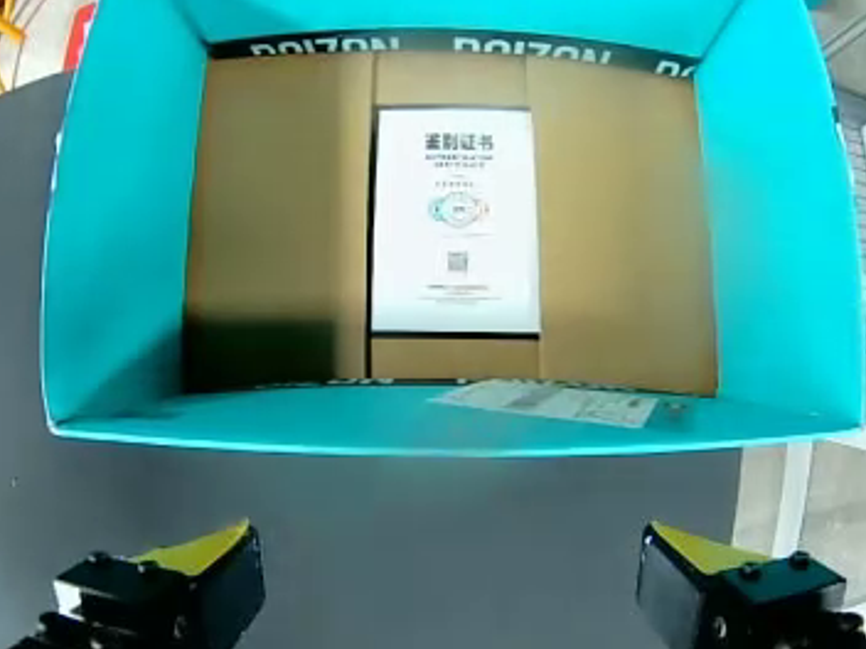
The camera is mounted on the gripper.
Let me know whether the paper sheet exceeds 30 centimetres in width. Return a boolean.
false
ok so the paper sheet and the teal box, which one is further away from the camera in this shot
the paper sheet
